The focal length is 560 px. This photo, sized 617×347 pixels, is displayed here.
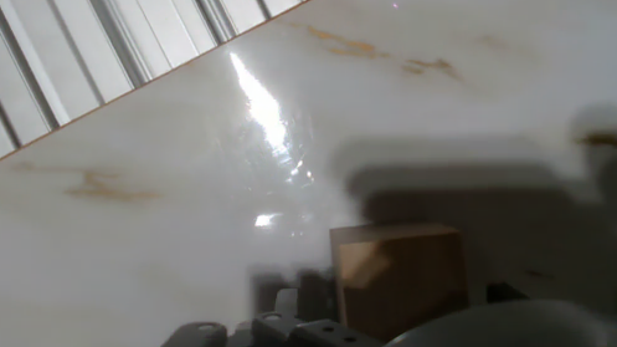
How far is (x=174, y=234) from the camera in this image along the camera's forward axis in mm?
268

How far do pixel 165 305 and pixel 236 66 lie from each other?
0.119m

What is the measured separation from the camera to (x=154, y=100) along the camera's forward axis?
26.7 centimetres

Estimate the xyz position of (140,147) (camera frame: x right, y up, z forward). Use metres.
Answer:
(-0.080, 0.012, 0.267)

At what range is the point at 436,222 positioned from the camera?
26.9cm

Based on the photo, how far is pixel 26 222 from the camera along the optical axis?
26.7cm

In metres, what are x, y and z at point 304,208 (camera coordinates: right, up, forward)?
(-0.002, -0.017, 0.268)

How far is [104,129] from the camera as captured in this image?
267mm

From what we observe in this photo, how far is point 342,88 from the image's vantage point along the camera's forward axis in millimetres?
267

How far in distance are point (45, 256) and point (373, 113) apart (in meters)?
0.171

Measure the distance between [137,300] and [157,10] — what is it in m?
0.139

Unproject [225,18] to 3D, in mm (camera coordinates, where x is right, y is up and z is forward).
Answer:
(-40, 74, 267)

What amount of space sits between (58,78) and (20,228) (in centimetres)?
7.4

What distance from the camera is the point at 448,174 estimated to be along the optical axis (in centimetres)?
26.9

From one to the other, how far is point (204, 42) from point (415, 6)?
0.102 metres

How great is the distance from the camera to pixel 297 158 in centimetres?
26.8

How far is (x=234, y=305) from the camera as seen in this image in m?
0.269

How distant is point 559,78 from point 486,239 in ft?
0.273
